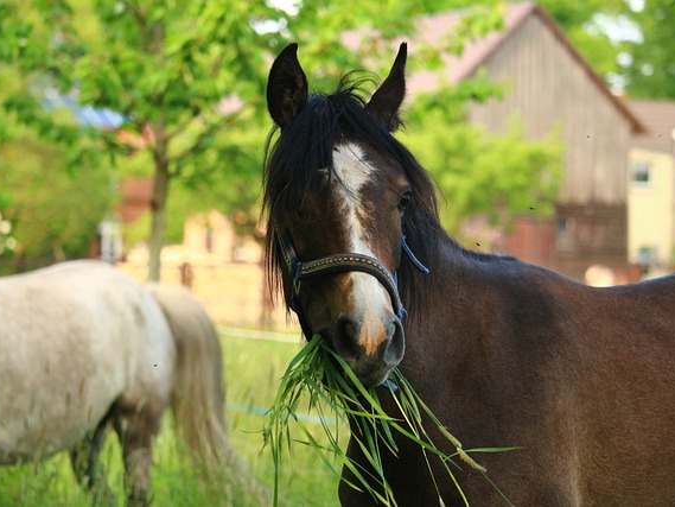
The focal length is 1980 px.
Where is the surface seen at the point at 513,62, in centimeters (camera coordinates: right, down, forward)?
(686, -746, 7750)

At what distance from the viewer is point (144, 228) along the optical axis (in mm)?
56800

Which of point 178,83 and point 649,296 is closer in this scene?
point 649,296

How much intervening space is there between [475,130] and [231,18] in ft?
129

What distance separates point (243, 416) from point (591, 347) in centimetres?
733

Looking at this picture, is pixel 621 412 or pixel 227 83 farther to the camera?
pixel 227 83

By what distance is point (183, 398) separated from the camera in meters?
13.0

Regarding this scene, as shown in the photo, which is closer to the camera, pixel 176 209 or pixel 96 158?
pixel 96 158

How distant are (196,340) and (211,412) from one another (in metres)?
0.57

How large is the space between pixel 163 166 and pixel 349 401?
1260 cm

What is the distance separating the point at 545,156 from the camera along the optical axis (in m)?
56.4

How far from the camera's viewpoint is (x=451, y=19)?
3063 inches

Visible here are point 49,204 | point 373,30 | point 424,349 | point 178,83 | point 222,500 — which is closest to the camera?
point 424,349

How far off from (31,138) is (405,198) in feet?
125

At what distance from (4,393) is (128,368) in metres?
1.79

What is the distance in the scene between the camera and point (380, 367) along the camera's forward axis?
552cm

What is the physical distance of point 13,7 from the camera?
17.0 m

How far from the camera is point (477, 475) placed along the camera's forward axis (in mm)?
6132

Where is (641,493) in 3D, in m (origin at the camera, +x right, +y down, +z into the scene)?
(1.00, 0.79, 6.56)

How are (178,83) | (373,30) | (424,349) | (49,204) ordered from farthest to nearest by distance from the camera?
(49,204), (373,30), (178,83), (424,349)

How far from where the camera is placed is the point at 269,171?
20.6 feet

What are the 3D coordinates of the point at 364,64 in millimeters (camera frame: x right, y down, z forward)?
(279, -1927, 20266)

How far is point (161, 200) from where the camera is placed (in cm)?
1887
